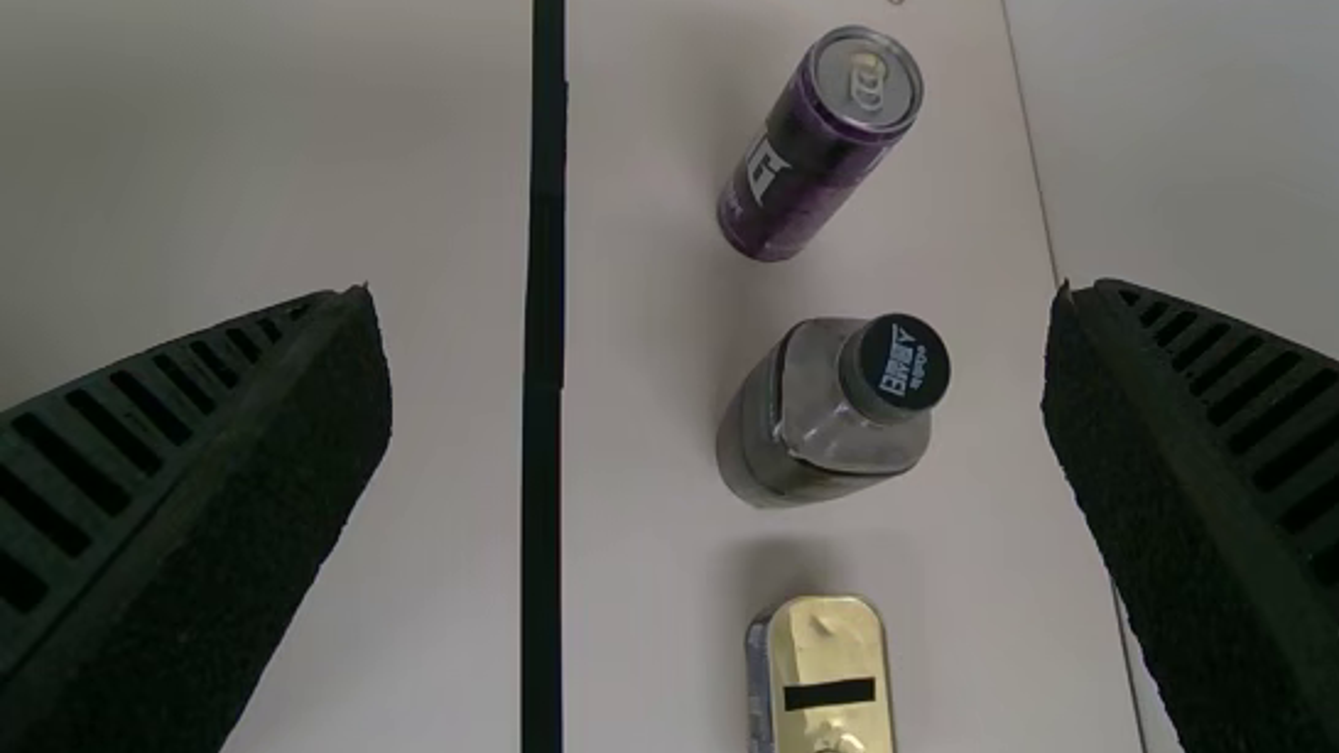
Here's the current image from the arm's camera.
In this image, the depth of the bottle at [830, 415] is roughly 14.9 inches.
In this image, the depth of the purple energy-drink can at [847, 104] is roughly 16.5 inches.
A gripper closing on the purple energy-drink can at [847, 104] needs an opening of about 2.1 inches.
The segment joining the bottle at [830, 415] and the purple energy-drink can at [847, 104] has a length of 5.3 inches.
